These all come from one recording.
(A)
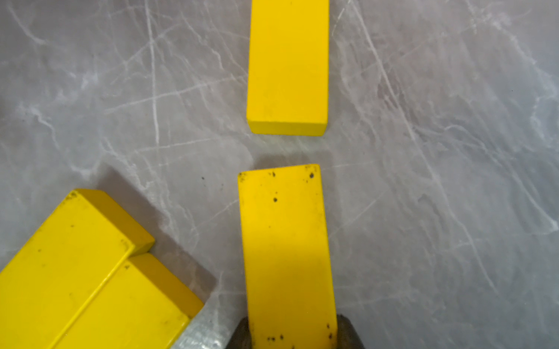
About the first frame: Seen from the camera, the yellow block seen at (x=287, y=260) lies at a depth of 9 centimeters.
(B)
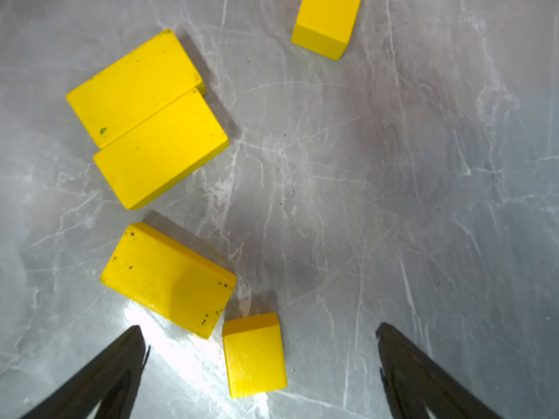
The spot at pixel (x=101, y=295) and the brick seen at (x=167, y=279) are 5 centimeters apart.
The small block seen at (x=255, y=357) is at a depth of 12 centimeters.
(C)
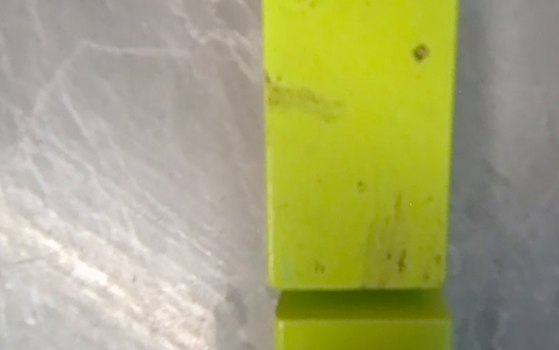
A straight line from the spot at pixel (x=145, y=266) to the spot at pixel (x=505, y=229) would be 7 centimeters long.
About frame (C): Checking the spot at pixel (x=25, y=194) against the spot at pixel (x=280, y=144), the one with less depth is the spot at pixel (x=280, y=144).
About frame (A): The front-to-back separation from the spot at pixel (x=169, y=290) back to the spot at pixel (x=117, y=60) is 3 centimeters.
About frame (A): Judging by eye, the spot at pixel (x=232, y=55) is 12 centimeters from the camera.
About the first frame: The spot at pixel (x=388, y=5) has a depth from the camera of 12 centimeters.
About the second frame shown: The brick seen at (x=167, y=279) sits 11 centimeters from the camera.
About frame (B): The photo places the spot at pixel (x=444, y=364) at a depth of 15 centimeters.
